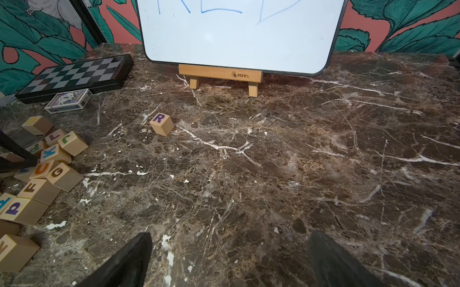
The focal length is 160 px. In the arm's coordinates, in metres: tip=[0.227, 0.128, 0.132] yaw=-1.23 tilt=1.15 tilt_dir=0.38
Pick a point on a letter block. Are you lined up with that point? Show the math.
Letter block: pixel (162, 124)
Going straight down, the gripper lands at: (239, 265)
Error right in the image: about -0.138 m
Error up in the image: about 0.207 m
Image right, in the arm's axes = (cos(yaw), sin(yaw)) = (cos(-1.23), sin(-1.23)) = (0.334, -0.942)
Image up, in the arm's axes = (-sin(yaw), cos(yaw)) = (0.942, 0.334)
Move = error right * image right + error up * image up = -0.138 * (0.334, -0.942) + 0.207 * (0.942, 0.334) = (0.149, 0.199) m
Goal = tip + move = (0.227, 0.128) + (0.149, 0.199) = (0.376, 0.327) m
Distance to move = sqrt(0.149^2 + 0.199^2) = 0.249 m
Lined up (within 0.02 m)? 0.249 >= 0.02, so no
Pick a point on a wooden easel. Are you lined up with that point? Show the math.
Wooden easel: pixel (251, 76)
Going straight down, the gripper lands at: (239, 265)
Error right in the image: about 0.040 m
Error up in the image: about 0.289 m
Image right, in the arm's axes = (cos(yaw), sin(yaw)) = (cos(-1.23), sin(-1.23)) = (0.334, -0.942)
Image up, in the arm's axes = (-sin(yaw), cos(yaw)) = (0.942, 0.334)
Move = error right * image right + error up * image up = 0.040 * (0.334, -0.942) + 0.289 * (0.942, 0.334) = (0.286, 0.059) m
Goal = tip + move = (0.227, 0.128) + (0.286, 0.059) = (0.513, 0.187) m
Distance to move = sqrt(0.286^2 + 0.059^2) = 0.292 m
Lined up (within 0.02 m)? 0.292 >= 0.02, so no
